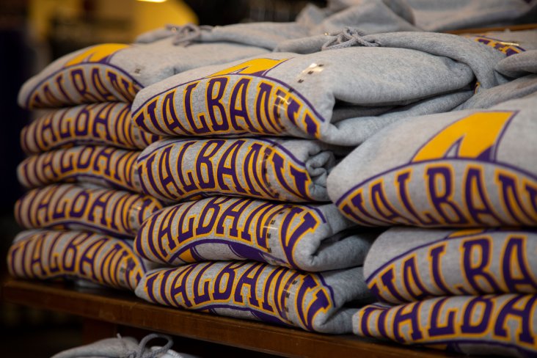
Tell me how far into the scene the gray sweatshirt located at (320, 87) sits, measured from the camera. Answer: about 1.35m
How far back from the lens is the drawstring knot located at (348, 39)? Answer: about 1.54m
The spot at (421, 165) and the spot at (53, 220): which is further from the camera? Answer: the spot at (53, 220)
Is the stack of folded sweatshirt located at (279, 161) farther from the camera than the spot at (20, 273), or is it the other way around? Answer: the spot at (20, 273)
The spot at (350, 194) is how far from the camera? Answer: about 1.33m
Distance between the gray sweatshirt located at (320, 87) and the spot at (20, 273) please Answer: about 0.82m
